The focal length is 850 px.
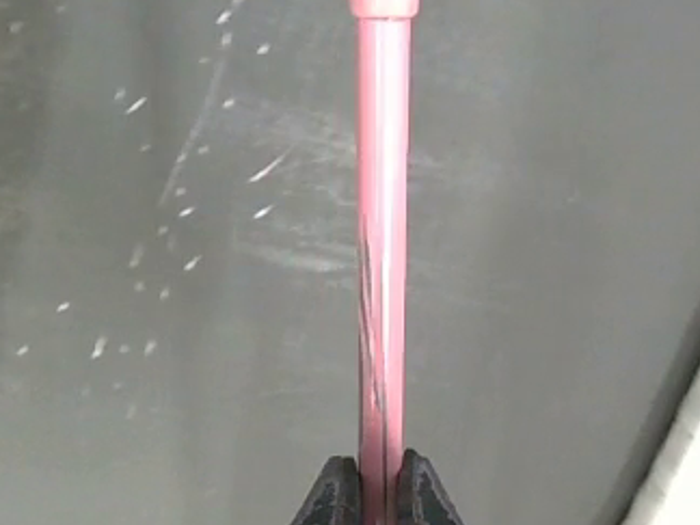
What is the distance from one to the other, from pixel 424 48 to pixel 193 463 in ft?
0.424

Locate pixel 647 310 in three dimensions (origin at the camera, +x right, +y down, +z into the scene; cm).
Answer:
(9.3, 1.5, 26.0)

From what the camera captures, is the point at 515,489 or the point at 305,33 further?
the point at 515,489

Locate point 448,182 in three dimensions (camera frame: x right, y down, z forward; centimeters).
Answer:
(2.7, -2.1, 23.4)

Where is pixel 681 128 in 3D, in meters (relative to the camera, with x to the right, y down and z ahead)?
(0.097, -0.039, 0.246)

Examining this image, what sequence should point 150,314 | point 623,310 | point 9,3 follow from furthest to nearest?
point 623,310 > point 150,314 > point 9,3

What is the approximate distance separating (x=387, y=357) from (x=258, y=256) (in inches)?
4.34

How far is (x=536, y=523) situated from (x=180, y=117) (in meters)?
0.170

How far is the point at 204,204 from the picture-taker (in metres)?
0.221

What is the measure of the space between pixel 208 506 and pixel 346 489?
13.3cm

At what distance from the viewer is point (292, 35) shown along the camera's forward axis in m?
0.215

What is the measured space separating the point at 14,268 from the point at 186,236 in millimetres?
42

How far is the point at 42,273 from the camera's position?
21.6cm

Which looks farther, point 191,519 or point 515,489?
point 515,489

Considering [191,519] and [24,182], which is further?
[191,519]

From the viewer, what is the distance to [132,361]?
0.745 feet

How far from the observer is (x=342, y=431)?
24.7 cm

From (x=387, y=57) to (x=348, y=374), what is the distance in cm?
14.1

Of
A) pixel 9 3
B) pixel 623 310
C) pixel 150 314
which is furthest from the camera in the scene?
pixel 623 310

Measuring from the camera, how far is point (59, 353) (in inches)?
8.75

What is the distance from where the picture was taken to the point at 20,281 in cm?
21.5

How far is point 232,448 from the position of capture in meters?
0.240

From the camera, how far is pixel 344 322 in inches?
9.37
